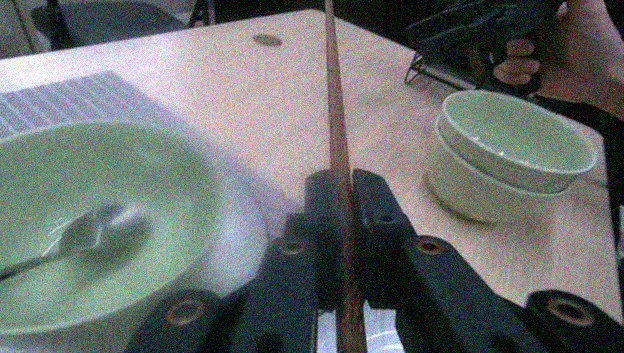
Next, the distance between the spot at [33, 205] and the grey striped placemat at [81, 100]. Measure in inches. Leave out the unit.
7.1

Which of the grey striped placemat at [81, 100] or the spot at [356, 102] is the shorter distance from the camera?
grey striped placemat at [81, 100]

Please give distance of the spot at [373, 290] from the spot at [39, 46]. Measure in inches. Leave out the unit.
65.0

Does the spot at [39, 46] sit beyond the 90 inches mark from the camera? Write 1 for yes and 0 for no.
0

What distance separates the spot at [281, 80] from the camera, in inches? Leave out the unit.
16.9

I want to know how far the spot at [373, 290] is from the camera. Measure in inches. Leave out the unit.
3.0

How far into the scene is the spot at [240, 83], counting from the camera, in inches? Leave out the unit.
15.8

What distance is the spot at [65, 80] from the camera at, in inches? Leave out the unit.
13.1

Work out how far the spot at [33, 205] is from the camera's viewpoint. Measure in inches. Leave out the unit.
6.9

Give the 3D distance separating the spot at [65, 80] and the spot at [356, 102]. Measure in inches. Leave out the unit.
13.1

